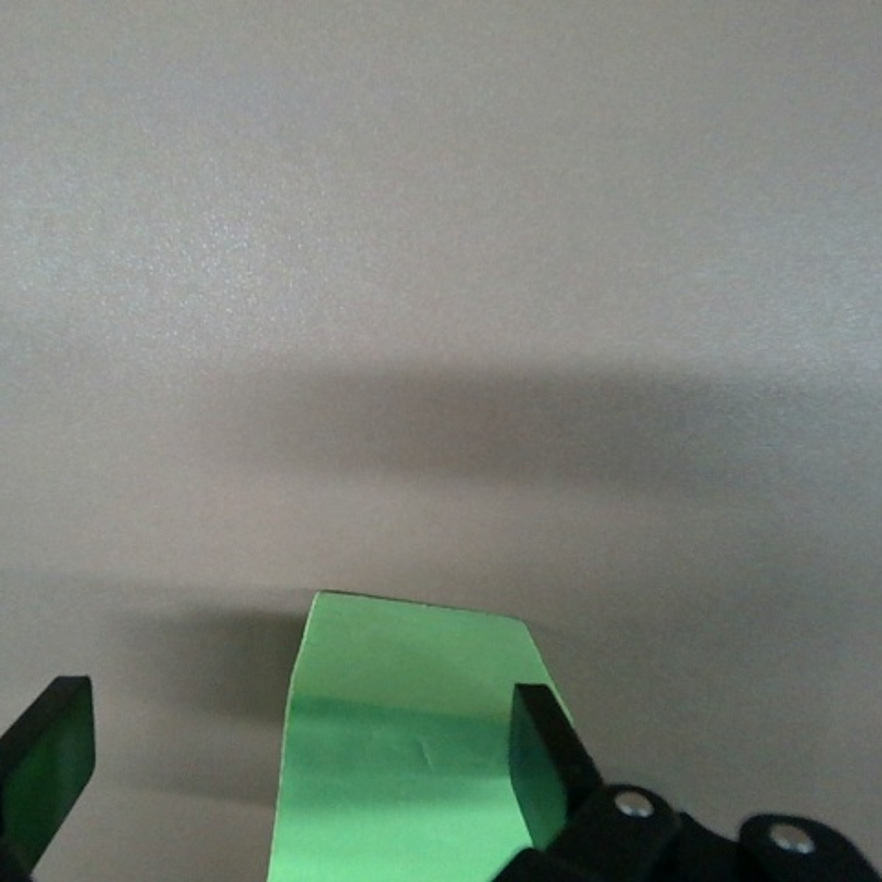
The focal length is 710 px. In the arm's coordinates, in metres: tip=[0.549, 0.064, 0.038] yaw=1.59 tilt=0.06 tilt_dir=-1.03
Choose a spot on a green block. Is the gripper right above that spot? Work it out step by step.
Green block: at (397, 735)
Spot straight below the gripper: (302, 718)
Gap right in the image ≈ 0.021 m
Gap up in the image ≈ 0.005 m (as if seen from straight overhead; perspective puts the point's pixel below the landing spot)
Image right, in the arm's axes = (cos(yaw), sin(yaw)) = (cos(1.59), sin(1.59)) = (-0.019, 1.000)
Image up, in the arm's axes = (-sin(yaw), cos(yaw)) = (-1.000, -0.019)
Move = gap right × image right + gap up × image up = 0.021 × (-0.019, 1.000) + 0.005 × (-1.000, -0.019) = (-0.005, 0.021) m
Target = tip + move = (0.549, 0.064) + (-0.005, 0.021) = (0.544, 0.085) m
Distance to move = √((-0.005)² + 0.021²) = 0.022 m
Lined up (within 0.02 m)? 0.022 ≥ 0.02, so no
